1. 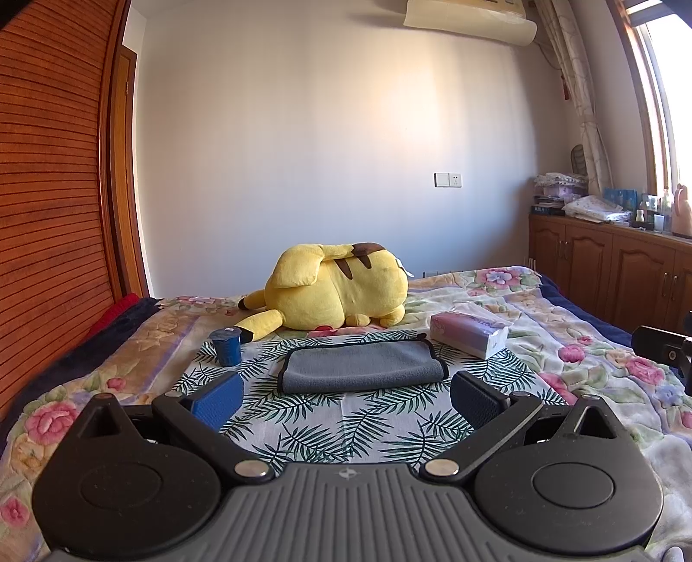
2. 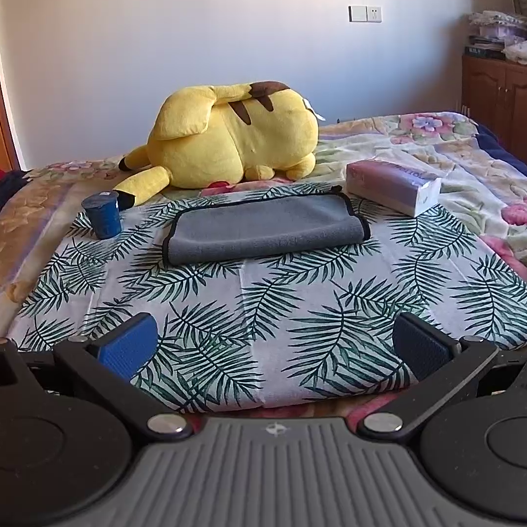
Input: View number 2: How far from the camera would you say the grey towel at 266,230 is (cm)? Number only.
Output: 54.0
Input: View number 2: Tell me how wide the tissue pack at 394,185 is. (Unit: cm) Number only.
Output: 7.6
